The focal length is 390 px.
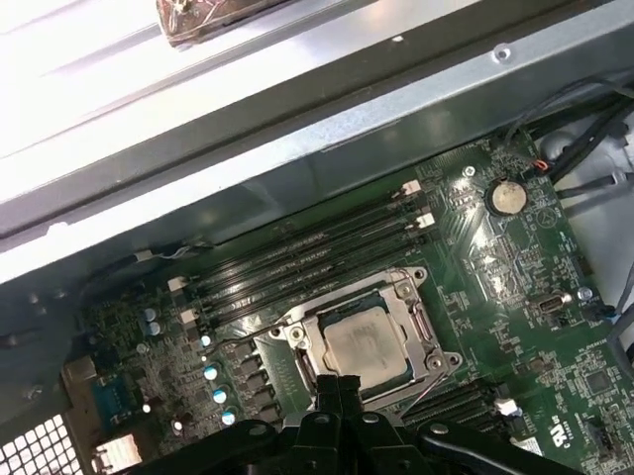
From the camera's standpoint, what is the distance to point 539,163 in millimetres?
219

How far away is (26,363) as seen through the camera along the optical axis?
0.557 ft

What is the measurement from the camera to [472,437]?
4.09 inches

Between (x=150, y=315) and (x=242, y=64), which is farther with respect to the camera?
(x=242, y=64)

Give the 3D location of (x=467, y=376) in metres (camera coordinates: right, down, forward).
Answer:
(0.092, 0.081, 0.236)

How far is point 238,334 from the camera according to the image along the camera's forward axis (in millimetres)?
242

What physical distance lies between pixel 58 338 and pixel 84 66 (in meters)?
0.197

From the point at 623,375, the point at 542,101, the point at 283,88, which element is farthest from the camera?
the point at 623,375

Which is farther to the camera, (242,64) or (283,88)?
(242,64)

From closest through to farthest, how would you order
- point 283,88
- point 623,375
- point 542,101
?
point 283,88, point 542,101, point 623,375

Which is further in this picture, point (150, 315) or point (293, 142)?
point (150, 315)

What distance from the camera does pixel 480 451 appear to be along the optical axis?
99 mm

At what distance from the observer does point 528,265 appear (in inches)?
9.30

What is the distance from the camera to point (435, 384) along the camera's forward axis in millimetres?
233

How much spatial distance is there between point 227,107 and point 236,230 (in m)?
0.145

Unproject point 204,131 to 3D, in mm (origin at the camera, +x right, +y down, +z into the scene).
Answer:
(-26, -26, 93)

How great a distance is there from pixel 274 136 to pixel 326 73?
0.062 feet

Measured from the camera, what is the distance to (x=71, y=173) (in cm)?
9.4

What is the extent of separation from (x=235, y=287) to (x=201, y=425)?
0.088 m

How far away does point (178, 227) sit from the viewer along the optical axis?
0.584 feet

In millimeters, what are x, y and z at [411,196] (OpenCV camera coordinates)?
(56, -26, 227)

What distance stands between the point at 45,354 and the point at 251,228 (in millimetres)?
121

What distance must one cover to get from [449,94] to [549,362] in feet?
0.683
